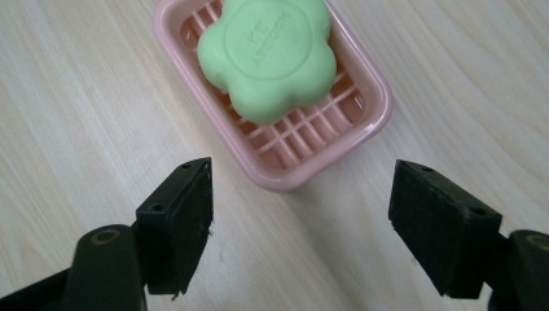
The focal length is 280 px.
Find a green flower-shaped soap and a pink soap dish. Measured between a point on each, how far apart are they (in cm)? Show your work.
Green flower-shaped soap: pixel (267, 60), depth ~ 12.3 cm
Pink soap dish: pixel (285, 150), depth ~ 15.7 cm
Gap in the image plane ~ 4.0 cm
Depth gap = 15.7 - 12.3 = 3.4 cm
Straight-line distance = sqrt(gap in the image plane**2 + depth gap**2) = sqrt(4.0**2 + 3.4**2) = 5.2 cm
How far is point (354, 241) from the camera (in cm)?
16.8
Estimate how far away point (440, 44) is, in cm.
17.5
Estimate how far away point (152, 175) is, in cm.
17.4
